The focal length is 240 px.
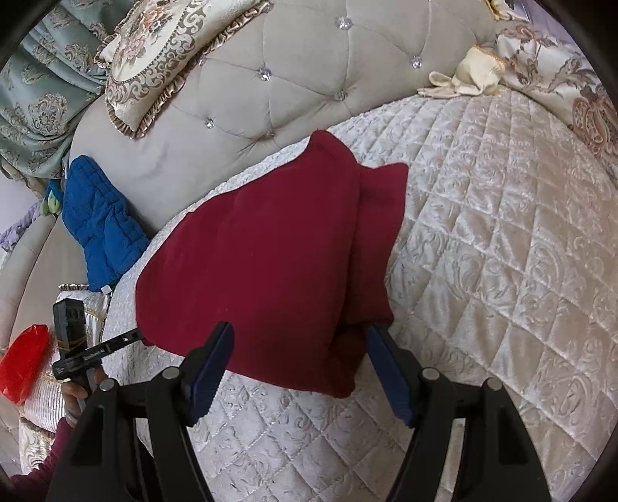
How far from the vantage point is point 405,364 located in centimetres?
7.8

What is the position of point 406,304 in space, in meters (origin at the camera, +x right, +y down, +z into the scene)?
(0.073, 0.028, 0.149)

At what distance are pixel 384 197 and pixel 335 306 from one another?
107 mm

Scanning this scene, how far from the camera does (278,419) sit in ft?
0.50

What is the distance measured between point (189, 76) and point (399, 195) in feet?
1.52

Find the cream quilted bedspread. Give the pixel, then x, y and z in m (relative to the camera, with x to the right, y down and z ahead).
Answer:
(483, 239), at (0.134, -0.017, 0.132)

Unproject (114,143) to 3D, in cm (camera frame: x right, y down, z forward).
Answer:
(-51.8, -33.7, 44.7)

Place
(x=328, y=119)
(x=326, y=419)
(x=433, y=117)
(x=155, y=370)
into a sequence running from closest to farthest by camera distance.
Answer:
(x=326, y=419), (x=433, y=117), (x=155, y=370), (x=328, y=119)

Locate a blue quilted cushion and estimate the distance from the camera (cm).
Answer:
(97, 224), 58.2 cm

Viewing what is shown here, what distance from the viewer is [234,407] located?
18.0cm

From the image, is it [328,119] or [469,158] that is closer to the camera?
[469,158]

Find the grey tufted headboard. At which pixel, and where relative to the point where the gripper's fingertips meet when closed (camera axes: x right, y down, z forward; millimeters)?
[270,77], offset (-48, -347, 174)

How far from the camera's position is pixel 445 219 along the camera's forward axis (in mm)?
159

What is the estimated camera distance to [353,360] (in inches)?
5.79

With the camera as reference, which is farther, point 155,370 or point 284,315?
point 155,370

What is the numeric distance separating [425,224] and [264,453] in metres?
0.22

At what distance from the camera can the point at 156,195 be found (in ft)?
1.93

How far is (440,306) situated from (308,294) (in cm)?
9.1

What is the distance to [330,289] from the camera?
0.521 feet

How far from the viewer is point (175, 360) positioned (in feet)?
0.87
